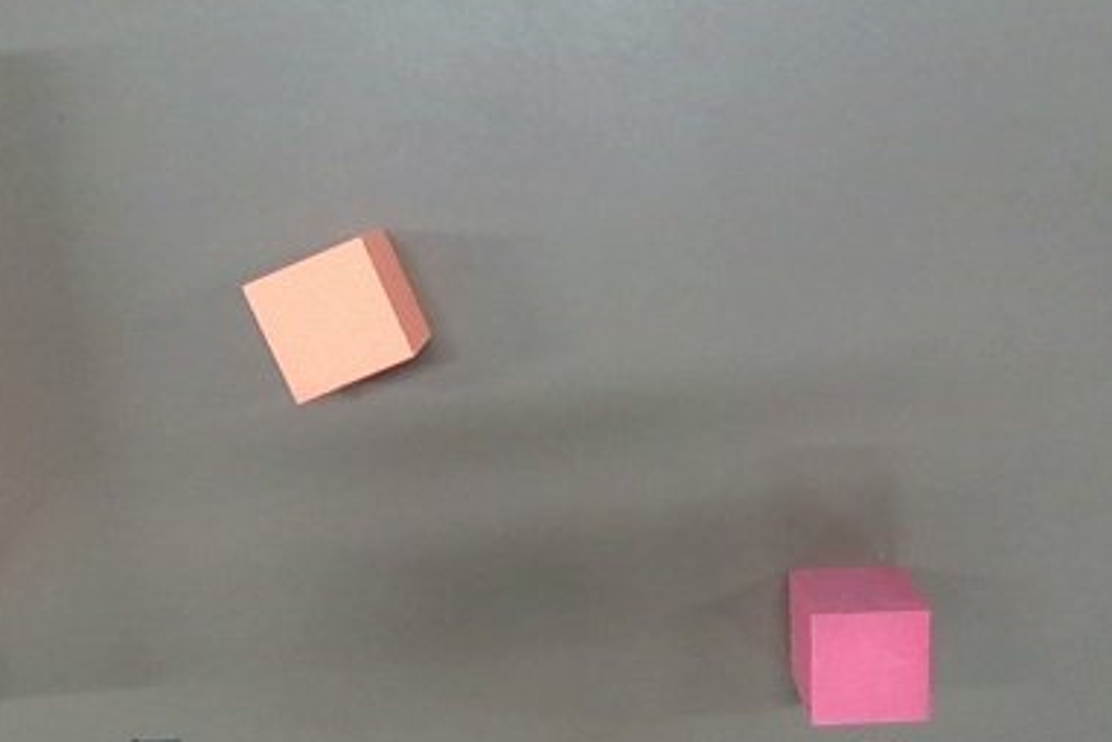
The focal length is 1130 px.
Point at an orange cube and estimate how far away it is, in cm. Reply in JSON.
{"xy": [342, 318], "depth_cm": 50.8}
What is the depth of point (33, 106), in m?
0.55
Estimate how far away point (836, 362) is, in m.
0.58
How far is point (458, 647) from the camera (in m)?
0.60
